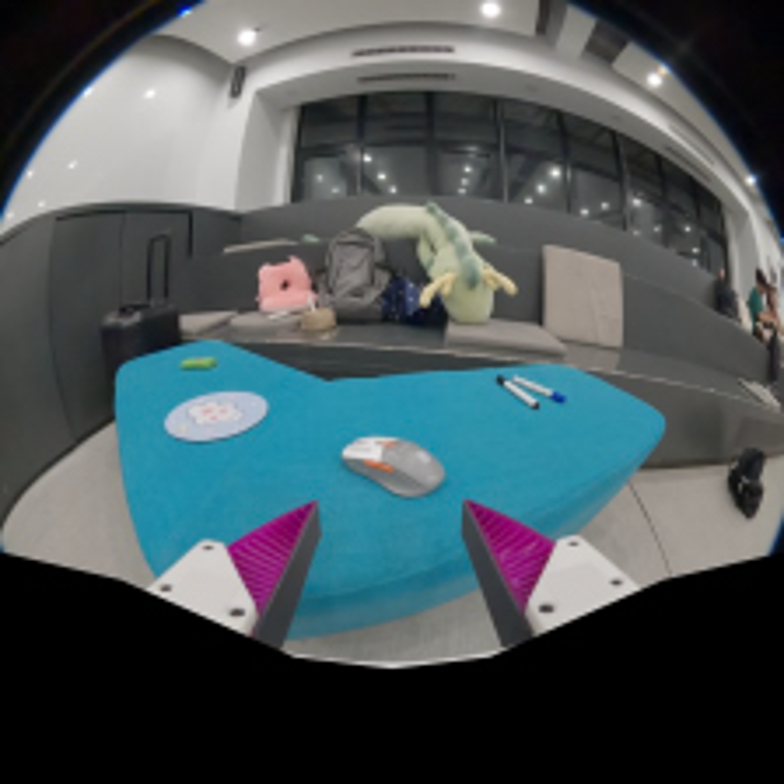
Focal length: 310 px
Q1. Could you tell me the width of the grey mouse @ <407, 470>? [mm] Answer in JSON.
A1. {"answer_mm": 62}

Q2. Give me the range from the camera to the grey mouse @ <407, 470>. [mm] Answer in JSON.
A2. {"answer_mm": 334}

